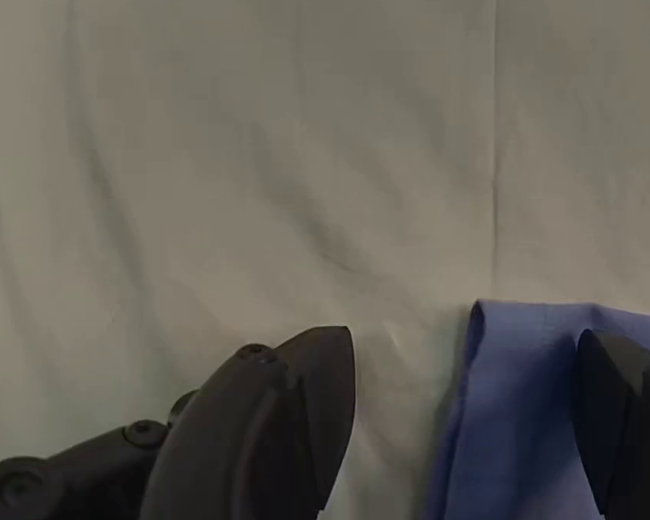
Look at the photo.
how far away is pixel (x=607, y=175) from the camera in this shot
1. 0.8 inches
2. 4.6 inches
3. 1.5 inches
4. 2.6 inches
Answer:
2.
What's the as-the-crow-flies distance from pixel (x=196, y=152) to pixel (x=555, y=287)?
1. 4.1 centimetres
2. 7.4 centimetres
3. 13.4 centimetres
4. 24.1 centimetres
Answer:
3.
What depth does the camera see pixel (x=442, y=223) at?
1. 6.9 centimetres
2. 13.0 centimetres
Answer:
2.
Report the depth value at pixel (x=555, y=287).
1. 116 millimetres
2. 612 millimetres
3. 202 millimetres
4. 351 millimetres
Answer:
1.
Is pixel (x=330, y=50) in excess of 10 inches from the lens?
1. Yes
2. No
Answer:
2.
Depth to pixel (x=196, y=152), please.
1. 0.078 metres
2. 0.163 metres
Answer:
2.
